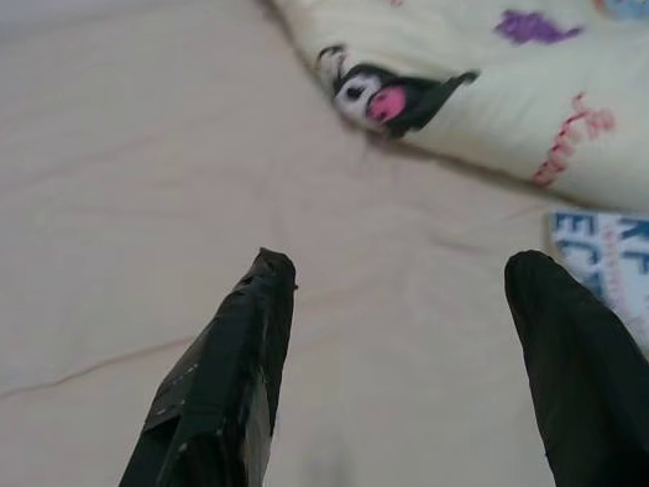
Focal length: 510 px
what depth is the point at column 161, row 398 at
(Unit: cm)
7.1 centimeters.

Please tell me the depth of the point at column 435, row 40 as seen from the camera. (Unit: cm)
60.3 centimeters.

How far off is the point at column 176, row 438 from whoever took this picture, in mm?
63 millimeters.

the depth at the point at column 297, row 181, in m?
0.547 meters.

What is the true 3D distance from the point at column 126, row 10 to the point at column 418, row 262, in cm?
66.6 centimeters.

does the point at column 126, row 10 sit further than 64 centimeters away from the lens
Yes.

